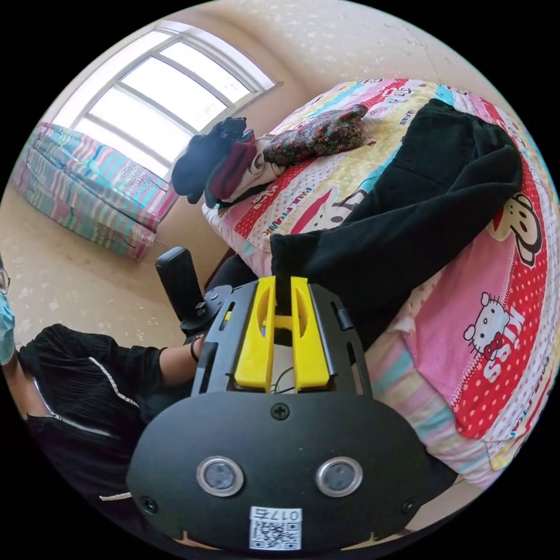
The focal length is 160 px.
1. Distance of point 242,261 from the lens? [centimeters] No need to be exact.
I'd estimate 58 centimetres.
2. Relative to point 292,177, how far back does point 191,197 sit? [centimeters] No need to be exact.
By about 9 centimetres.
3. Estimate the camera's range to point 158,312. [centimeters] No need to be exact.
Somewhere near 106 centimetres.
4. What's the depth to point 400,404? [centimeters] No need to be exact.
Its depth is about 17 centimetres.
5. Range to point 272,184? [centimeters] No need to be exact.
Approximately 59 centimetres.
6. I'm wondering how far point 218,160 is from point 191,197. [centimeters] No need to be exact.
About 21 centimetres apart.
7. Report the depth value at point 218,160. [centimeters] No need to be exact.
Roughly 49 centimetres.
